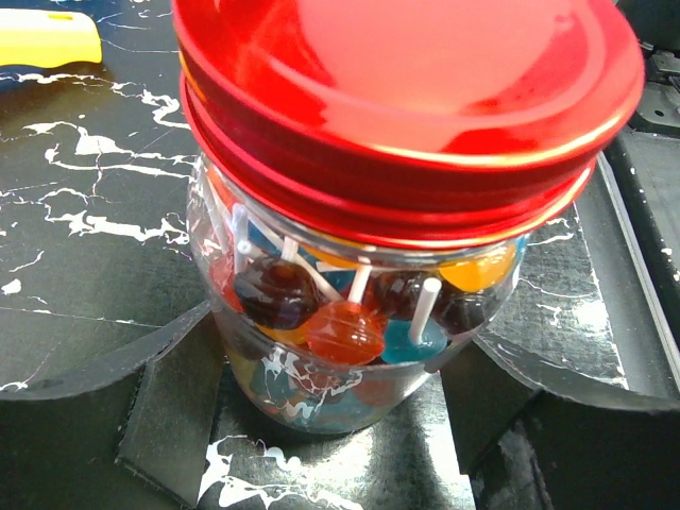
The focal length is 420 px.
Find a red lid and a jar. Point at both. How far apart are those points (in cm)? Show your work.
Red lid: pixel (397, 122), depth ≈ 4.9 cm
Jar: pixel (388, 154), depth ≈ 4.8 cm
Offset in the image plane ≈ 0.4 cm
Depth offset = 4.9 - 4.8 = 0.1 cm
Straight-line distance = √(offset in the image plane² + depth offset²) = √(0.4² + 0.1²) = 0.4 cm
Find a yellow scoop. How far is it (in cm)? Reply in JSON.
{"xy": [36, 37], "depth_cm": 20.7}
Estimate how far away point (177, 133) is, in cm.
21.6
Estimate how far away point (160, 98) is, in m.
0.228
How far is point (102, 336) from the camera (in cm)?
15.8
